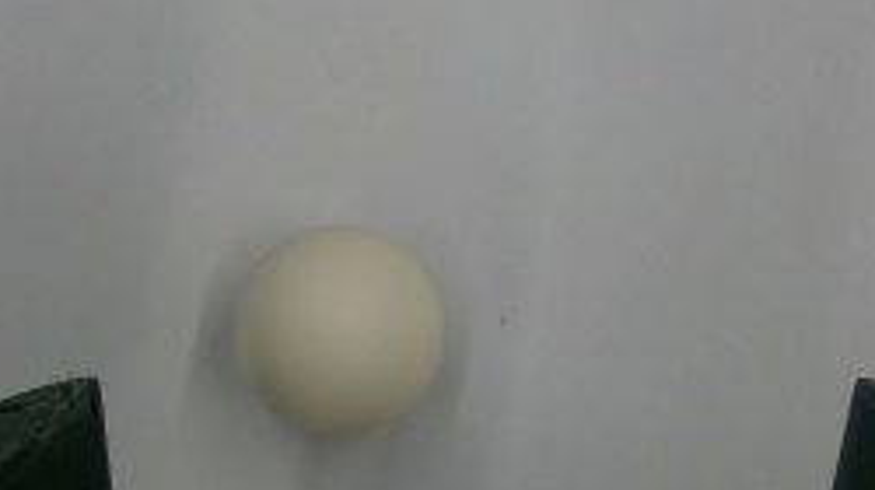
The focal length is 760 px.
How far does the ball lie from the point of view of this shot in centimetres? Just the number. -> 13.3
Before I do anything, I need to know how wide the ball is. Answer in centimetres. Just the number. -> 3.9
